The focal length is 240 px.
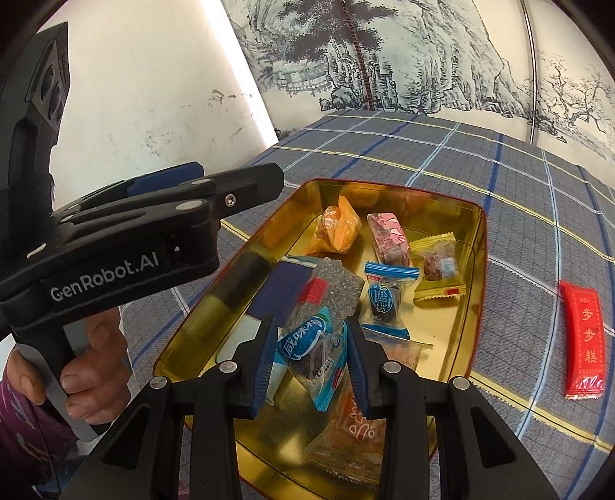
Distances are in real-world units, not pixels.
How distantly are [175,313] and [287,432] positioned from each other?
0.585 ft

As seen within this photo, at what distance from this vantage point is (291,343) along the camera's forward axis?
3.99 inches

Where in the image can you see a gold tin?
(475, 246)

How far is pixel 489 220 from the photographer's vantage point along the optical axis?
0.650 feet

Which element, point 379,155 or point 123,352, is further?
point 379,155

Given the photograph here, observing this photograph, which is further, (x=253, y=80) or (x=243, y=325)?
(x=253, y=80)

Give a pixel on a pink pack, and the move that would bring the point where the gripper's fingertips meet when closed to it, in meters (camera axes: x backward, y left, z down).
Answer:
(388, 239), offset (-0.047, -0.061, -0.053)

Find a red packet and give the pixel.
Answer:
(582, 342)

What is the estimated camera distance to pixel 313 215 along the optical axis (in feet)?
0.861

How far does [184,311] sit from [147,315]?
0.069m

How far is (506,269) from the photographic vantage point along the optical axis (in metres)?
0.158

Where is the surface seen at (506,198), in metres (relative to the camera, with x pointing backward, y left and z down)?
(-0.212, -0.247, -0.078)

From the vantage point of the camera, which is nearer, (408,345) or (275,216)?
(408,345)

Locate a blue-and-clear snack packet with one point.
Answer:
(308, 346)

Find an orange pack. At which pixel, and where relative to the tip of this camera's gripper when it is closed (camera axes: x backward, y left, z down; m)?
[338,231], offset (-0.067, -0.024, -0.061)

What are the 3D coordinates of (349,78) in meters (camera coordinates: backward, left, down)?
(-0.564, -0.128, -0.565)

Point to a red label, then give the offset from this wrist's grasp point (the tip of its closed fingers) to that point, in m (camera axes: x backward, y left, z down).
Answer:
(312, 291), offset (-0.025, -0.001, -0.016)

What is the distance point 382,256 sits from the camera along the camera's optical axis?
0.174 m

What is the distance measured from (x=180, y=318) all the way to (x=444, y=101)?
29.30 inches

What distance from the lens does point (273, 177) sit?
0.106 m

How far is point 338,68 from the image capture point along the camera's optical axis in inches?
21.91

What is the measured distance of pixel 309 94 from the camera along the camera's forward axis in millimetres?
696
